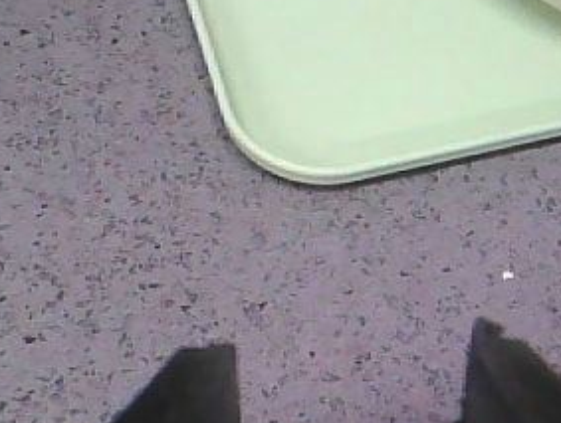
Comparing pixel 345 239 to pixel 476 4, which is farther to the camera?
pixel 476 4

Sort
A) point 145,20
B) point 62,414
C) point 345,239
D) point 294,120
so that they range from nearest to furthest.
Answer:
1. point 62,414
2. point 345,239
3. point 294,120
4. point 145,20

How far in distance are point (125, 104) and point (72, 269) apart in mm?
64

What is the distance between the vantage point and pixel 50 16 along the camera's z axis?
0.354 metres

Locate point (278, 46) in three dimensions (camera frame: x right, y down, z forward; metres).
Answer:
(-0.001, -0.059, 0.348)

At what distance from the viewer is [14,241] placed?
30.5 cm

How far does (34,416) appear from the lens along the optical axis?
276 millimetres

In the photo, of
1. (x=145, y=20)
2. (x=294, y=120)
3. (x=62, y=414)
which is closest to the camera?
(x=62, y=414)

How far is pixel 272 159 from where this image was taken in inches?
12.05

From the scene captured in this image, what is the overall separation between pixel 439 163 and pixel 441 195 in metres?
0.013

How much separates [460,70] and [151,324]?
14.2cm

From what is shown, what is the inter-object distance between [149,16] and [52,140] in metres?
0.062

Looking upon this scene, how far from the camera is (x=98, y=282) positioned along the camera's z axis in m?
0.298

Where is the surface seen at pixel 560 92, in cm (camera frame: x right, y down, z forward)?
(10.0, -4.2, 34.0)

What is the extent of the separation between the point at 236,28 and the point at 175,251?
0.305 feet

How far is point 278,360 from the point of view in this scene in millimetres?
287

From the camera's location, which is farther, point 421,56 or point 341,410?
point 421,56

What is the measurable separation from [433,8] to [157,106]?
0.110m

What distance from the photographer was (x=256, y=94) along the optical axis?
1.103ft

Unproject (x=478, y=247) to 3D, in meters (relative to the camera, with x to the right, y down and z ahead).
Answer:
(0.064, 0.011, 0.309)

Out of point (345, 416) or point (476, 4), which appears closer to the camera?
point (345, 416)

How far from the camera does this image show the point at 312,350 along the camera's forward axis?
28.8 cm

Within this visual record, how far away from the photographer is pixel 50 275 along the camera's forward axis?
0.982 feet
